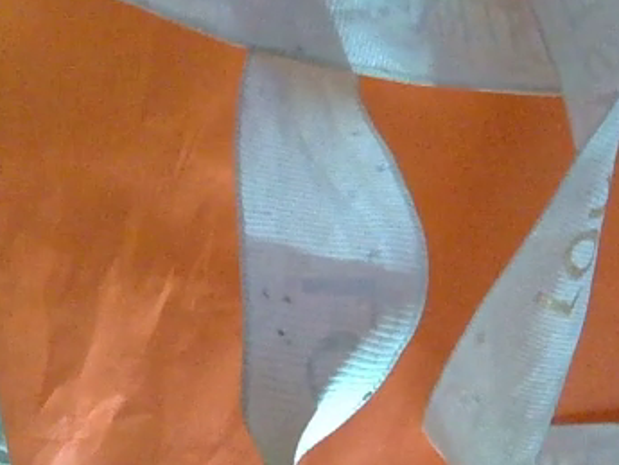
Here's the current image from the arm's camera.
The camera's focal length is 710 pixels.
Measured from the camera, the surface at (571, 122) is 14.0 cm away.
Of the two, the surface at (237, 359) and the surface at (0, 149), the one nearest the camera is the surface at (0, 149).
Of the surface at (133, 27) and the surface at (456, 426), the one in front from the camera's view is the surface at (133, 27).
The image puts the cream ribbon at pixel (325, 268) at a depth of 11.4 cm.
